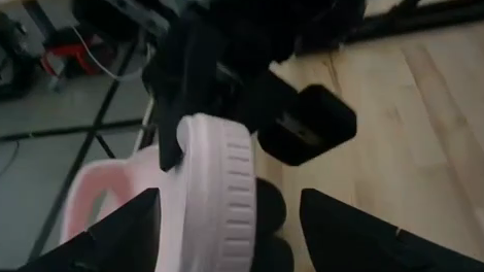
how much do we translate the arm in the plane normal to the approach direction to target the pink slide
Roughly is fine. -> 9 mm to the left and 5 mm up.
